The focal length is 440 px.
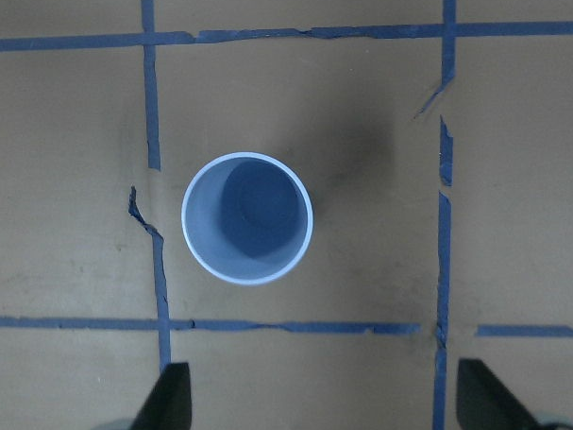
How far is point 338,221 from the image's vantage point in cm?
36.0

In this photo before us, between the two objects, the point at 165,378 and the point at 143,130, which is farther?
the point at 143,130

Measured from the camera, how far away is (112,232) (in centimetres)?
37.5

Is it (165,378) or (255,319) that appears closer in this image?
(165,378)

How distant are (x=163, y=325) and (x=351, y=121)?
236mm

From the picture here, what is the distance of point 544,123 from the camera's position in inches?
13.23

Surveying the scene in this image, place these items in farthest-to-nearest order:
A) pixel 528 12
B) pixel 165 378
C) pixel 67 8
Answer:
pixel 67 8
pixel 528 12
pixel 165 378

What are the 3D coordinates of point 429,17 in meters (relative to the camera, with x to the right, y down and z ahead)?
(0.110, -0.152, 0.332)

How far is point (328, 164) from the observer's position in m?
0.354

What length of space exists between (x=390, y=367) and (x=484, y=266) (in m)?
0.115

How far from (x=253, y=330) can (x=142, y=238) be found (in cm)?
12.4

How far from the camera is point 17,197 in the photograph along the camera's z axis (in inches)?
14.84

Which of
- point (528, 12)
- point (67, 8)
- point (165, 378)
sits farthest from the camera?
point (67, 8)

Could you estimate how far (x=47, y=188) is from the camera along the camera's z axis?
1.227 ft

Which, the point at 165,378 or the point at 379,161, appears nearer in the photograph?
the point at 165,378

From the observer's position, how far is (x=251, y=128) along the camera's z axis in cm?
35.4

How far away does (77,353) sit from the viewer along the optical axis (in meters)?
0.393

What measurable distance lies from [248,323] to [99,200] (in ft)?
0.540

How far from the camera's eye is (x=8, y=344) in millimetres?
397

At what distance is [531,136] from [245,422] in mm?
340

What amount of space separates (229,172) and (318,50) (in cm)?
12.1

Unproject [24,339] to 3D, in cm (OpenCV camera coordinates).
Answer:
(-23.6, 11.2, 39.5)

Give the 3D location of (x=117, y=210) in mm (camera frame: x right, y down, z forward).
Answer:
(-143, -4, 372)
